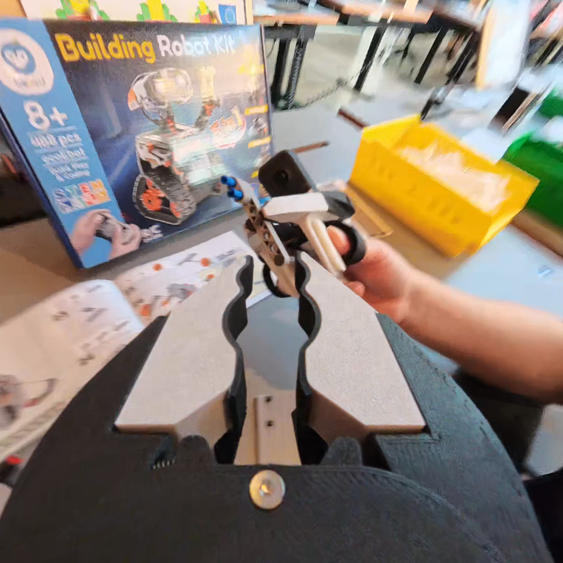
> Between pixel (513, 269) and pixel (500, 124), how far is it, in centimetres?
90.2 centimetres.
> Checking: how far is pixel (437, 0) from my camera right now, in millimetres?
3686 millimetres.
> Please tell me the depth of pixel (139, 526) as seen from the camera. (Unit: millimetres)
45 millimetres.
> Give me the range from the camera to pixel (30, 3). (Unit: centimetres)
29.0 centimetres.
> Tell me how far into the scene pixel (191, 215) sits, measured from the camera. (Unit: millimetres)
411 millimetres.
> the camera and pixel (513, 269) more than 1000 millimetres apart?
No.
